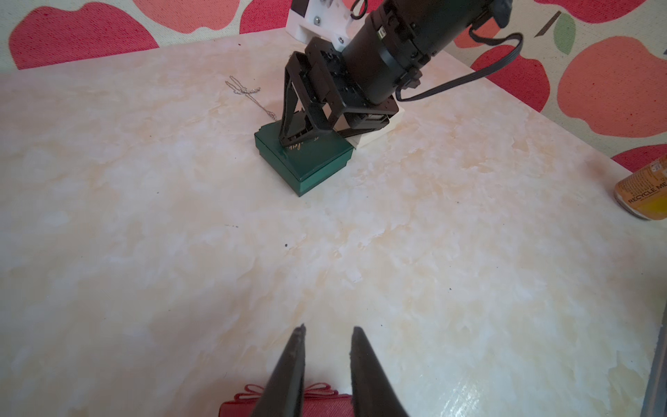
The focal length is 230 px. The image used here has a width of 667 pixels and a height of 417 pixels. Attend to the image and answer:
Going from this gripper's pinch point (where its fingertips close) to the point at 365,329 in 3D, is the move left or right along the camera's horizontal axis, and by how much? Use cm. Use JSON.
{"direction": "right", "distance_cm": 3.3}

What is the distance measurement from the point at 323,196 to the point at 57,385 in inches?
9.83

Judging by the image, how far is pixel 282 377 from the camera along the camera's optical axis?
68 mm

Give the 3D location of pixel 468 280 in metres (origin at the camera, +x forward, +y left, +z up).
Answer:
(0.247, -0.147, -0.076)

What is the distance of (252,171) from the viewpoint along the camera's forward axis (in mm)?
282

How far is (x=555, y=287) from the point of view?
258 millimetres

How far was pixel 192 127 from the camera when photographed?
0.307 m

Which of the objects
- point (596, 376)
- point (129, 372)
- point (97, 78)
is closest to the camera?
point (129, 372)

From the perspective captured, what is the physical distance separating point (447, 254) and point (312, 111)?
0.666 ft

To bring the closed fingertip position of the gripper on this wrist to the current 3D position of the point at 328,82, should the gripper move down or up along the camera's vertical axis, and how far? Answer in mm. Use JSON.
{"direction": "up", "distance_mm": 142}

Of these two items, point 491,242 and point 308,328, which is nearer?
point 308,328

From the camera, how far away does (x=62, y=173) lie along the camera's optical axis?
245mm

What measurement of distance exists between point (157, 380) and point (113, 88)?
356mm

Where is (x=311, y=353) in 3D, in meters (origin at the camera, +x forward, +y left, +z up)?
(0.192, 0.015, -0.116)

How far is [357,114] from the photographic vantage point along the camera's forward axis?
0.199m

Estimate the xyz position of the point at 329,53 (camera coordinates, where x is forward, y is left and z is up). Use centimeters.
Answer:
(19.6, 0.0, 11.8)

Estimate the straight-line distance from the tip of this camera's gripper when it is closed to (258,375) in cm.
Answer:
12.5

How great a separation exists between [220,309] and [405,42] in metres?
0.245

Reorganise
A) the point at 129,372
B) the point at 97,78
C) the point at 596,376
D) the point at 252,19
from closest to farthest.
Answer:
the point at 129,372 → the point at 596,376 → the point at 97,78 → the point at 252,19

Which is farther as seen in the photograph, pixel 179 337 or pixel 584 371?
pixel 584 371

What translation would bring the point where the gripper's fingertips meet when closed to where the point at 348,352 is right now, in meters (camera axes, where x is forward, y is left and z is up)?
(0.101, -0.016, -0.067)

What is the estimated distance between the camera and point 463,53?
58.9 cm

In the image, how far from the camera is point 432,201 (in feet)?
0.979

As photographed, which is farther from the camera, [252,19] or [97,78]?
[252,19]

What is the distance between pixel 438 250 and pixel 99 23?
0.576m

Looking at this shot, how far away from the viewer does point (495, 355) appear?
212 millimetres

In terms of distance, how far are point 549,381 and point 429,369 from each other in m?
0.112
